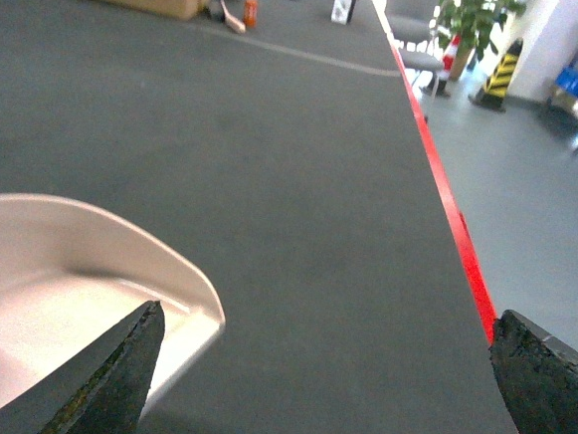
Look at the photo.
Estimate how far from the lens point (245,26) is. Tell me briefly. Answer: It's 1.359 m away.
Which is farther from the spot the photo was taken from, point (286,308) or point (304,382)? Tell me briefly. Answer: I think point (286,308).
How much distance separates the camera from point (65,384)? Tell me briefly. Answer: Maybe 0.070 m.
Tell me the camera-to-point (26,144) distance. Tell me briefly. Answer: Looks like 0.638 m.
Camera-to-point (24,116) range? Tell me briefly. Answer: Roughly 0.702 m.
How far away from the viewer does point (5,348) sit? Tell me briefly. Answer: Roughly 0.243 m from the viewpoint.
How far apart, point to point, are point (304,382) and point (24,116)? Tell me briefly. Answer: Approximately 0.664 m.
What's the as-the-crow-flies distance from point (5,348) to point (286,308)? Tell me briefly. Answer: I get 0.297 m.
